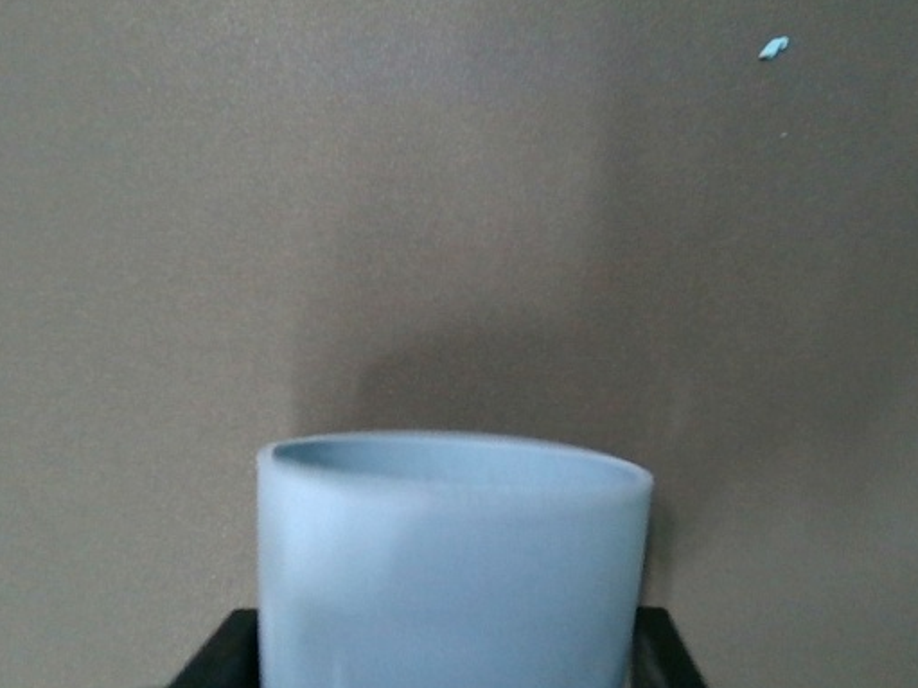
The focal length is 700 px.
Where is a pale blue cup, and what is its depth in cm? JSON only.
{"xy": [451, 575], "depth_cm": 11.2}
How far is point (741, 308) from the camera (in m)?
0.177
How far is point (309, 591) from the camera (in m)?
0.119
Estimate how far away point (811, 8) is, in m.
0.170
